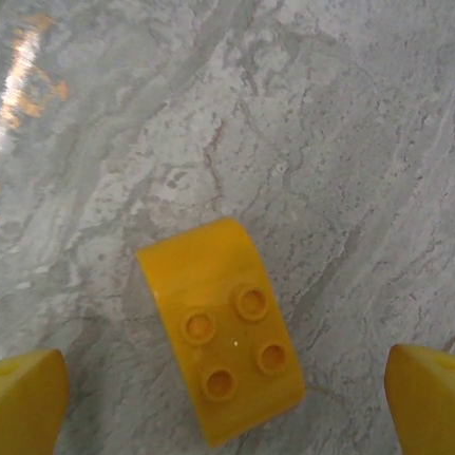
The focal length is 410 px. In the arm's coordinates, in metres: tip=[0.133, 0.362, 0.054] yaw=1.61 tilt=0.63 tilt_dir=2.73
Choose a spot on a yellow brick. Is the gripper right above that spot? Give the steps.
Yellow brick: pixel (222, 343)
Spot straight below the gripper: (208, 352)
Offset right in the picture: about 0.004 m
Offset up in the picture: about 0.002 m
Picture right, in the arm's axes = (cos(yaw), sin(yaw)) = (cos(1.61), sin(1.61)) = (-0.039, 0.999)
Picture up, in the arm's axes = (-sin(yaw), cos(yaw)) = (-0.999, -0.039)
Move = offset right * picture right + offset up * picture up = 0.004 * (-0.039, 0.999) + 0.002 * (-0.999, -0.039) = (-0.002, 0.004) m
Target = tip + move = (0.133, 0.362) + (-0.002, 0.004) = (0.131, 0.366) m
Distance to move = sqrt((-0.002)^2 + 0.004^2) = 0.004 m
Lined up (within 0.02 m)? 0.004 < 0.02, so yes
